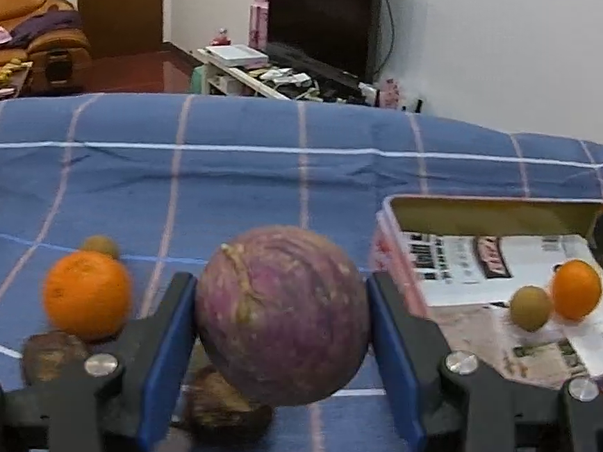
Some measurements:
Moving the purple fruit at pixel 283,313 over to the smaller tan-green round fruit at pixel 530,307 requires a horizontal shift in the frame to the right.
toward the purple fruit at pixel 283,313, the camera-relative depth direction for the smaller tan-green round fruit at pixel 530,307: closer
